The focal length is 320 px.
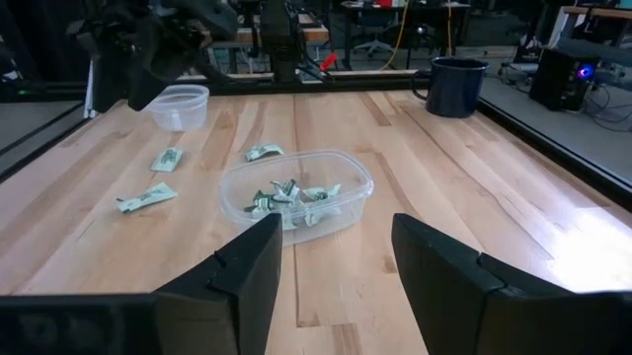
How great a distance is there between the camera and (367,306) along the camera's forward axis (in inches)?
9.73

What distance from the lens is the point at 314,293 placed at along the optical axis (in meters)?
0.257

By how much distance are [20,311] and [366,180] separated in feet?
0.981

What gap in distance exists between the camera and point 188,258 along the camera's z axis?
0.289 m

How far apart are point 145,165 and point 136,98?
0.174 meters

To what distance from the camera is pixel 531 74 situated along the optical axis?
3226 millimetres

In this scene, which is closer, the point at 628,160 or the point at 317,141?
the point at 317,141

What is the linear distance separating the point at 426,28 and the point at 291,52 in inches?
132.59

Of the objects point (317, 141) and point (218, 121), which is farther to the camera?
point (218, 121)

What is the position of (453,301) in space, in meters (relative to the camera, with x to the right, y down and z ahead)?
(0.031, 0.028, 0.071)

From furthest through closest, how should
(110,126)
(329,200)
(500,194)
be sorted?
(110,126), (500,194), (329,200)

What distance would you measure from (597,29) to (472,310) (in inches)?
147.57

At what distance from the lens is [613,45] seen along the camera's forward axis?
2.597 meters

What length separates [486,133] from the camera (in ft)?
1.701

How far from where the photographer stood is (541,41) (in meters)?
3.449

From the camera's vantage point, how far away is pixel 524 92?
3.109 meters

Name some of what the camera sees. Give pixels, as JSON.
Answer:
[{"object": "clear bin", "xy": [296, 194]}]

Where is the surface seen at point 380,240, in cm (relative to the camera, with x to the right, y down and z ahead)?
(6.3, 6.2, 30.9)
